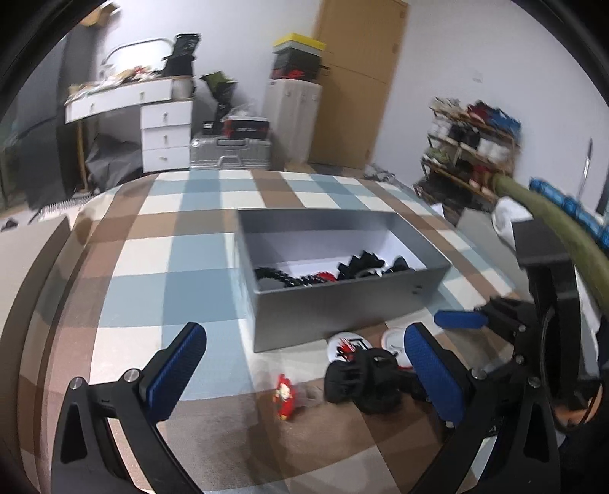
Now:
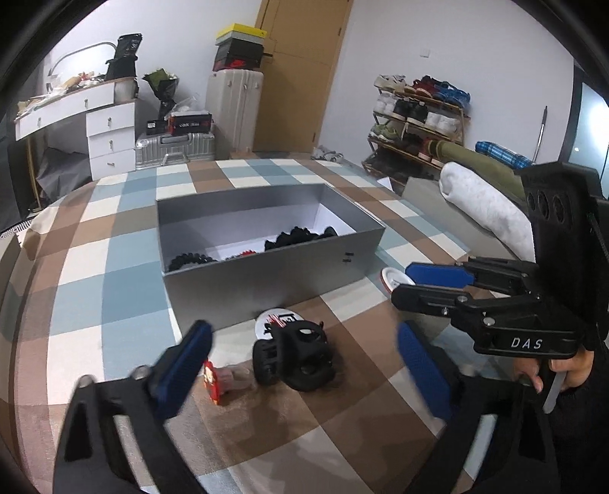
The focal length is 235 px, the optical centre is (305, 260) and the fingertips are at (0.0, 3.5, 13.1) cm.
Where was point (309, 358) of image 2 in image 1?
[382, 384]
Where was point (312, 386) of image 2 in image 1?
[379, 409]
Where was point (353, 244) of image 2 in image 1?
[423, 279]
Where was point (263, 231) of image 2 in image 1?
[333, 252]
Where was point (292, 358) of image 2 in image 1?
[370, 382]
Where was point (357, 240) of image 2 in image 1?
[427, 275]
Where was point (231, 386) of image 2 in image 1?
[303, 403]
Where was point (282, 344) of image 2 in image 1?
[366, 368]
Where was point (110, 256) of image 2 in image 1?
[173, 255]
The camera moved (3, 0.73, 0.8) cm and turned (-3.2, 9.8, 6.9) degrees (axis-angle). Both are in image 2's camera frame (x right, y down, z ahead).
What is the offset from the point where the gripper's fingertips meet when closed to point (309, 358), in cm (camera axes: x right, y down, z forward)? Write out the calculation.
Match in image 1: (382, 384)
Lens distortion: too large to triangulate
Estimated depth ≈ 12.9 cm
Right of the camera ≈ 0.2 cm
Down from the camera ≈ 5.8 cm
Offset = (right, down, depth) − fingertips = (0.2, 5.8, 12.9) − (0.0, 3.5, 13.1) = (0.2, 2.3, -0.2) cm
Between the fingers? no
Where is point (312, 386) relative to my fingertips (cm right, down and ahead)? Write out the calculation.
Match in image 1: (379, 409)
Lens distortion: too large to triangulate
Estimated depth ≈ 12.1 cm
Right of the camera ≈ 0.4 cm
Down from the camera ≈ 7.3 cm
Offset = (right, down, depth) − fingertips = (0.4, 7.3, 12.1) − (0.0, 3.5, 13.1) = (0.4, 3.8, -1.0) cm
Between the fingers? no
